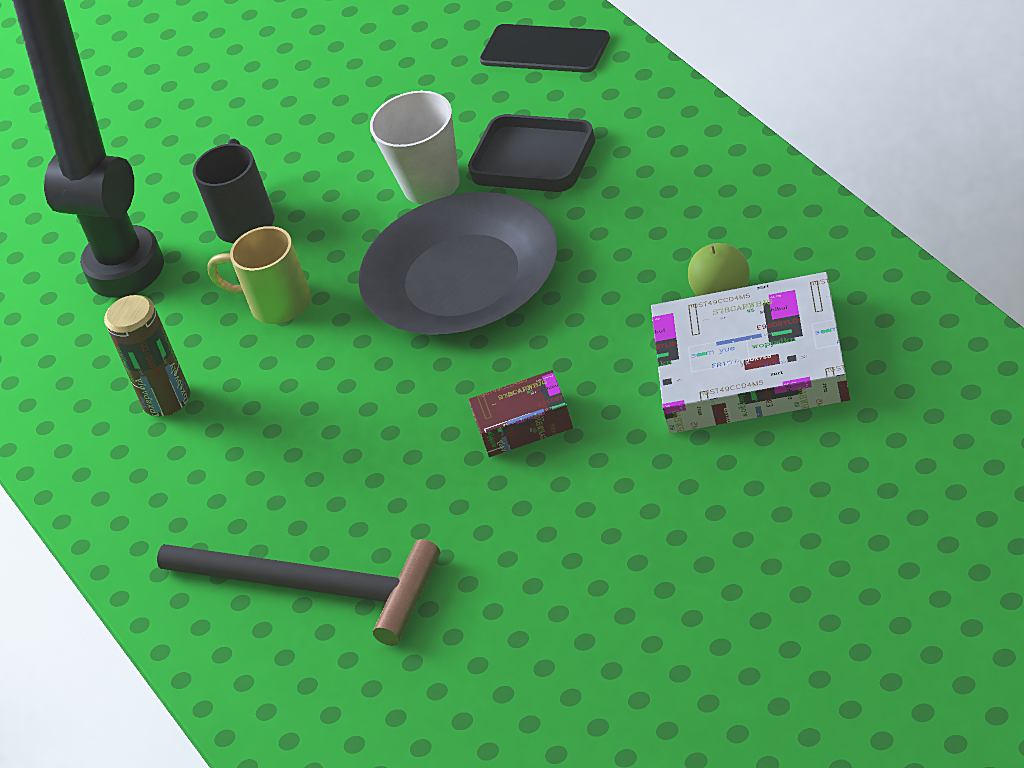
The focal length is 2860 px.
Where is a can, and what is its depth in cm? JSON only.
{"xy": [147, 355], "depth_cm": 291.5}
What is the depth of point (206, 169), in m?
3.143
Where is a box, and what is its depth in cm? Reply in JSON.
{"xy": [748, 353], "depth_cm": 280.8}
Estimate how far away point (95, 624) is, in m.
3.944
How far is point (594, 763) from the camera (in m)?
2.547
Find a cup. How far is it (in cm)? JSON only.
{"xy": [418, 144], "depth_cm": 305.0}
